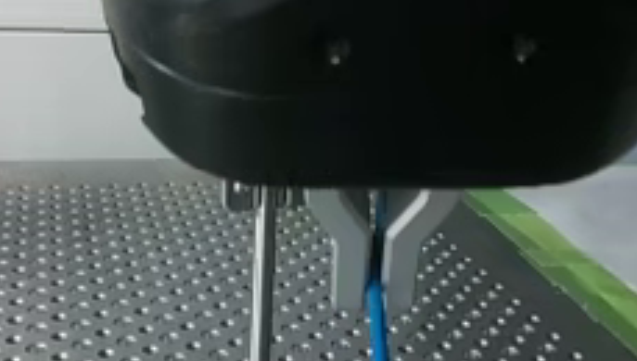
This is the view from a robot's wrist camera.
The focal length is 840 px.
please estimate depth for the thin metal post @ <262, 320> About 29.0 cm from the camera.
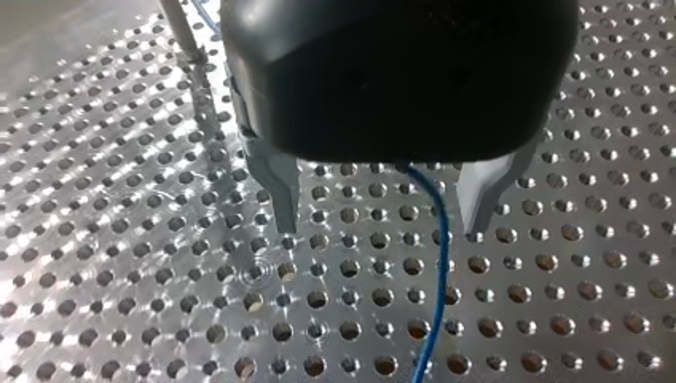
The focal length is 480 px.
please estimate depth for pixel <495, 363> About 19.2 cm from the camera.
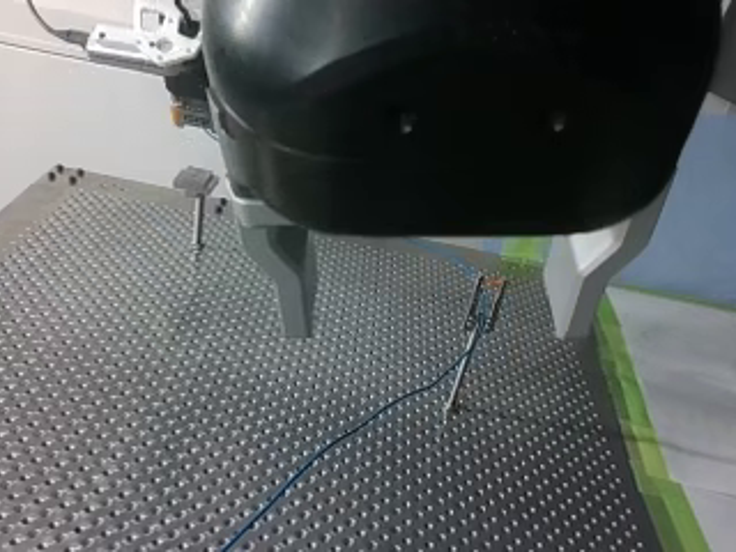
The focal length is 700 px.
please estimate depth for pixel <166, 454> About 62.3 cm from the camera.
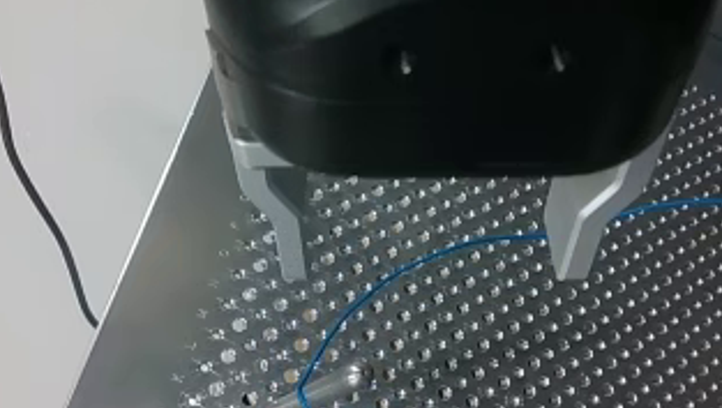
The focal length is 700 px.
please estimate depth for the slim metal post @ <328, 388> About 42.8 cm from the camera.
